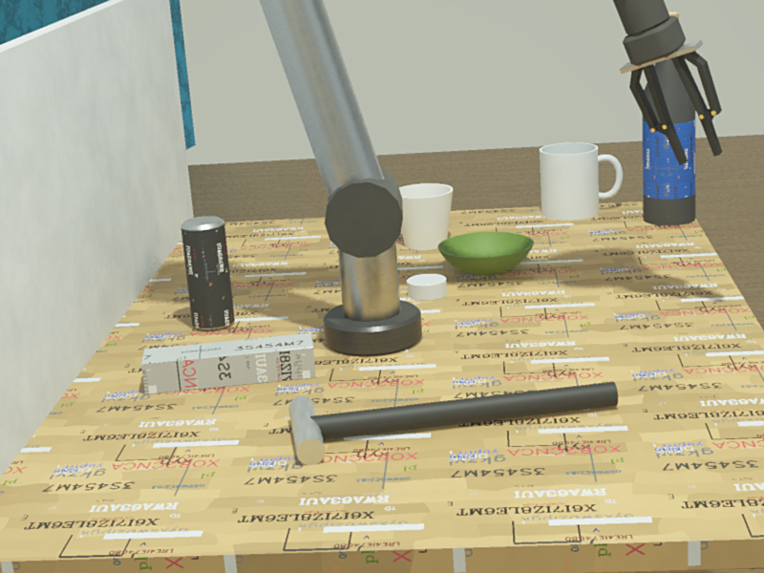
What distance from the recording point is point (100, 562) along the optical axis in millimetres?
1143

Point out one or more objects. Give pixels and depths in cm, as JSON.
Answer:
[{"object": "can", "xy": [207, 273], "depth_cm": 165.3}, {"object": "mug", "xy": [573, 180], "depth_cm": 204.4}]

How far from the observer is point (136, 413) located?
1.44 meters

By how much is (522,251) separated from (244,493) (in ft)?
2.23

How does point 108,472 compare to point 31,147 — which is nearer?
point 108,472

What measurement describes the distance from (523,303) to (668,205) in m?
0.40

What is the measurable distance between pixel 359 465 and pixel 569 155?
2.916ft

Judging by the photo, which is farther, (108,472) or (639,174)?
(639,174)

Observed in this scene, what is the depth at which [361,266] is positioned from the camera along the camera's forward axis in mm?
1545

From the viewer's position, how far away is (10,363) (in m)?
1.35

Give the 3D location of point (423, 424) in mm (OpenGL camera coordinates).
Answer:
(41, -135, -1337)

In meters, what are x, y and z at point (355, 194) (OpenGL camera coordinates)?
(-0.029, 0.101, -1.505)

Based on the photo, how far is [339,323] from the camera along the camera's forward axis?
5.138ft

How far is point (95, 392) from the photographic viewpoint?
1.51 m

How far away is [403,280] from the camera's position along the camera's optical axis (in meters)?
1.83

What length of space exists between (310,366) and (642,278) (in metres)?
0.50

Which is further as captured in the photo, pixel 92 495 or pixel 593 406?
pixel 593 406

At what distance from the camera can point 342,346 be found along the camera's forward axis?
5.118 feet
